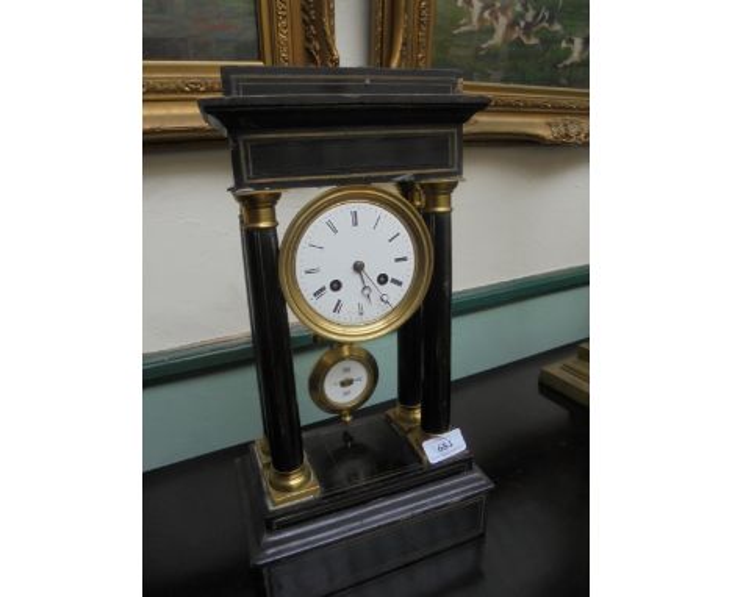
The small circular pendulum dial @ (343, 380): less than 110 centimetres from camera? Yes.
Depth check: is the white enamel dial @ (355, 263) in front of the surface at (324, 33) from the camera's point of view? Yes.
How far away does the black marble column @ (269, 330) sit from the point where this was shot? 40.8 centimetres.
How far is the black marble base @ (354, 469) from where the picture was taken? 46.0 centimetres.
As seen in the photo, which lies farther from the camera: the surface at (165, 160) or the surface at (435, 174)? The surface at (165, 160).
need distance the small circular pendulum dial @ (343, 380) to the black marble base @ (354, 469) 7.2 centimetres.
